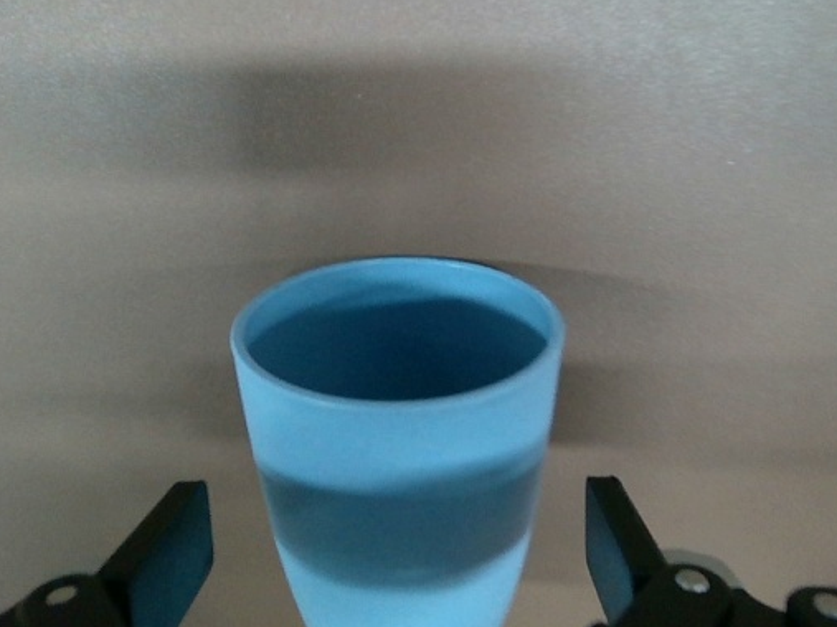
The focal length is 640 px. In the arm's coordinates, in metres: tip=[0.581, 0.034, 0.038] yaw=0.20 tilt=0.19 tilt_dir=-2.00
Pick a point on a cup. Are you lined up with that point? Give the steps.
Cup: at (395, 424)
Where the gripper would land: (399, 492)
Offset right in the picture ≈ 0.004 m
Offset up in the picture ≈ 0.036 m
Picture right, in the arm's axes = (cos(yaw), sin(yaw)) = (cos(0.20), sin(0.20)) = (0.980, 0.199)
Picture up, in the arm's axes = (-sin(yaw), cos(yaw)) = (-0.199, 0.980)
Move = offset right · picture right + offset up · picture up = 0.004 · (0.980, 0.199) + 0.036 · (-0.199, 0.980) = (-0.003, 0.036) m
New position = tip + move = (0.581, 0.034) + (-0.003, 0.036) = (0.578, 0.070) m
Length of the move = √((-0.003)² + 0.036²) = 0.036 m
Lined up (within 0.02 m)? 0.036 ≥ 0.02, so no
